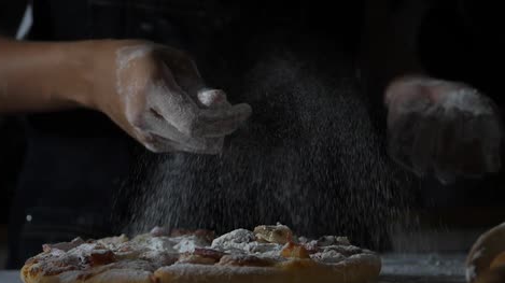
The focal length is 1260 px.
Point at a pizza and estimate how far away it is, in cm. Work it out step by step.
Pixel: (198, 269)
Edges: (20, 276), (379, 266)
Span in the image = √((379 - 20)² + (276 - 266)²) = 359 px
Physical span ≈ 29.0 cm
Depth = focal length · physical span / span in the image = 1260 · 29.0 / 359 = 101.8 cm
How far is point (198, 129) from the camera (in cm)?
110.3
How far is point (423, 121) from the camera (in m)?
1.354
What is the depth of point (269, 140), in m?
1.354
